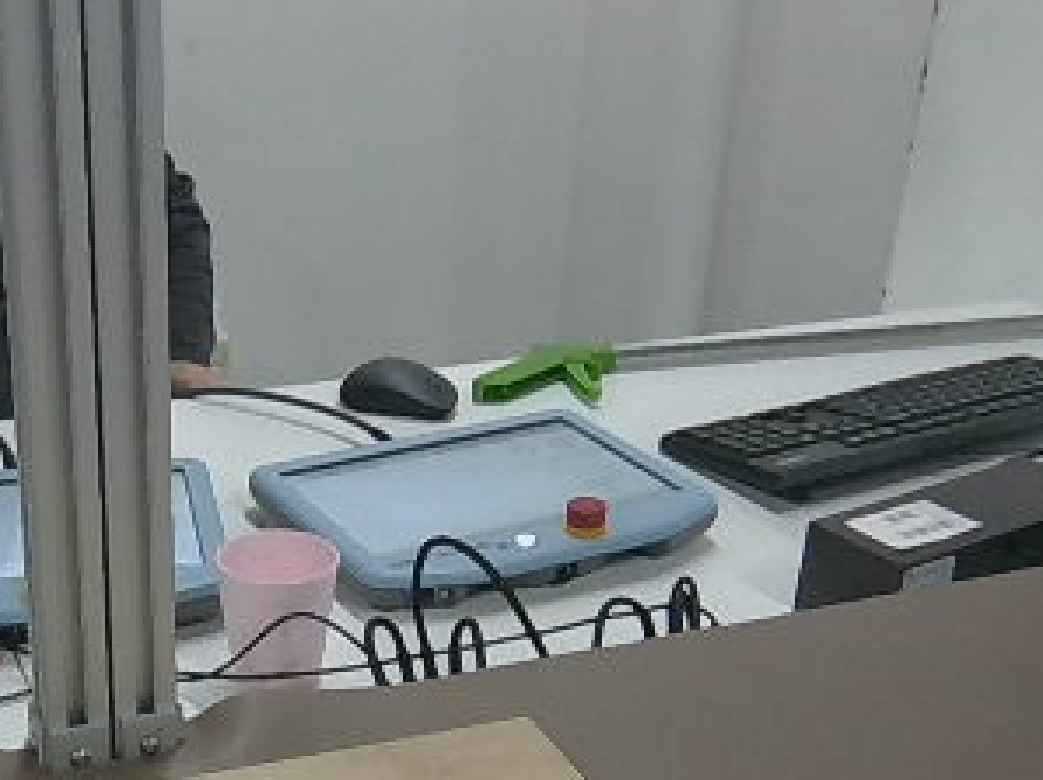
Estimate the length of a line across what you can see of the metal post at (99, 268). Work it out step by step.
Actual size ≈ 6.2 cm
Edges: (7, 271), (165, 267)
Size in the image = √((165 - 7)² + (271 - 267)²) = 158 px
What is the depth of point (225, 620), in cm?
98.9
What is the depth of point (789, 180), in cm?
246.5
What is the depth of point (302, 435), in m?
1.380
